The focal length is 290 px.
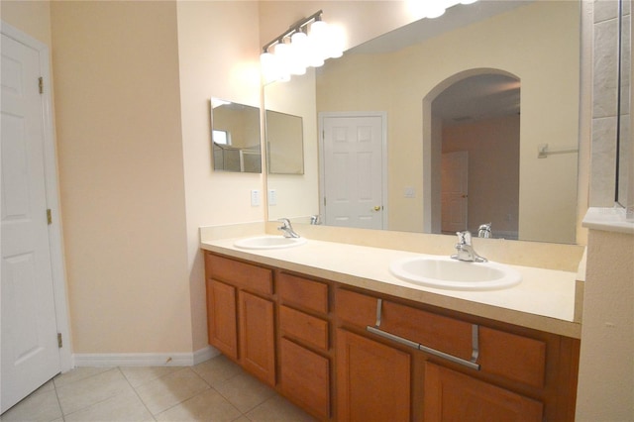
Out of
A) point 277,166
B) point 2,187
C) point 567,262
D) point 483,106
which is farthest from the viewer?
point 277,166

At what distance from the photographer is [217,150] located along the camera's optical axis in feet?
6.50

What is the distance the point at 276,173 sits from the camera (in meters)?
2.23

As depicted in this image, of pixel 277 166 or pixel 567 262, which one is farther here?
pixel 277 166

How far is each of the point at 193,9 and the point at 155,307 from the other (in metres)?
1.92

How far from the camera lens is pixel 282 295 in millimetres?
1407

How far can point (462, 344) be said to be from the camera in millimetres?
850

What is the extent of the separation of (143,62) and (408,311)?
6.69ft

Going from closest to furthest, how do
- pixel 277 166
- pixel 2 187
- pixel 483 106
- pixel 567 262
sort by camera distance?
pixel 567 262 < pixel 483 106 < pixel 2 187 < pixel 277 166

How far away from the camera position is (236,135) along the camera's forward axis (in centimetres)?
207

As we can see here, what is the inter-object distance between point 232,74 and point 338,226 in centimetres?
130

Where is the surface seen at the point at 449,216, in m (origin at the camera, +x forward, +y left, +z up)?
(1.42, -0.64, -0.03)

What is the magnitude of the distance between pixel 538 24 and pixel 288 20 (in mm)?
1490

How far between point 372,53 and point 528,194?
3.53ft

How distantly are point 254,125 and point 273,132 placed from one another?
0.15 metres

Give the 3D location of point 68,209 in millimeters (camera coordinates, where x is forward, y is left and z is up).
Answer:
(1852, 1561, 9)

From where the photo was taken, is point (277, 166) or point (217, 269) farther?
point (277, 166)

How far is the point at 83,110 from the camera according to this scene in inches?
71.6

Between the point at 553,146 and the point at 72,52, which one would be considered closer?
the point at 553,146

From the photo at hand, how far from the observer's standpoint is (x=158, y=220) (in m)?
1.85

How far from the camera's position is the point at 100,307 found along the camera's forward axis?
1.90 metres

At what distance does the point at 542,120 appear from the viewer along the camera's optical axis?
1.14 meters

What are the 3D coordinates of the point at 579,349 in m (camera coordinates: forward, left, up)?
(0.69, -0.61, -0.32)
